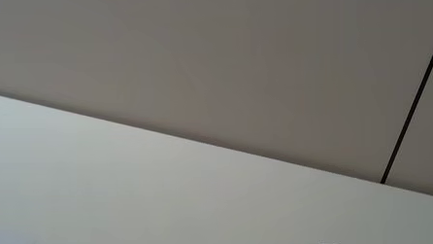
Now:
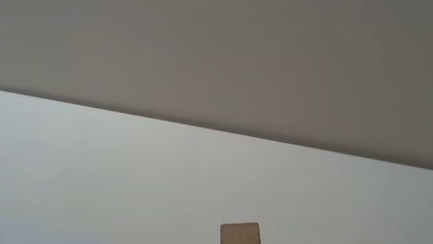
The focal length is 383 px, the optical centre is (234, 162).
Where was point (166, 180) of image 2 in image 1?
[109, 183]
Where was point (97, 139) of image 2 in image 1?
[41, 140]
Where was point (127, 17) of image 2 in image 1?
[75, 20]
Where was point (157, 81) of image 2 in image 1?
[105, 84]
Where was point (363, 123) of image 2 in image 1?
[301, 134]
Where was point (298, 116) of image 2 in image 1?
[241, 124]
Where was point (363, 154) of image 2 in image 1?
[301, 162]
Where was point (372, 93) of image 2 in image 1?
[309, 107]
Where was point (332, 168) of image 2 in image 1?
[271, 176]
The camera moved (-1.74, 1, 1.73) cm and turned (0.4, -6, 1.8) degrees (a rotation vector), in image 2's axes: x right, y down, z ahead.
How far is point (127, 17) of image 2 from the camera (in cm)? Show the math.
In image 1: (75, 20)
Lens distortion: small
With the camera's turn undone = (75, 20) rotated by (-0.4, 6, -1.8) degrees = (116, 32)
Disparity in y = 32 - 17 = 15 px
Pixels from centre = 32 - 162 = -130 px
Depth = (focal length * move down - pixels from centre * move ahead) / disparity = (383 * 1 - (-130) * 1.73) / 15 = (383 - (-224.9)) / 15 = 607.9 / 15 = 40.5 cm
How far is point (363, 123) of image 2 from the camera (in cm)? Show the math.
In image 1: (301, 134)
Lens distortion: small
With the camera's turn undone = (301, 134) rotated by (-0.4, 6, -1.8) degrees = (342, 133)
Disparity in x = 342 - 363 = -21 px
Pixels from centre = 342 - 234 = 108 px
Depth = (focal length * move right - pixels from centre * move ahead) / disparity = (383 * (-1.74) - 108 * 1.73) / (-21) = (-666.42 - 186.84) / (-21) = -853.26 / (-21) = 40.6 cm
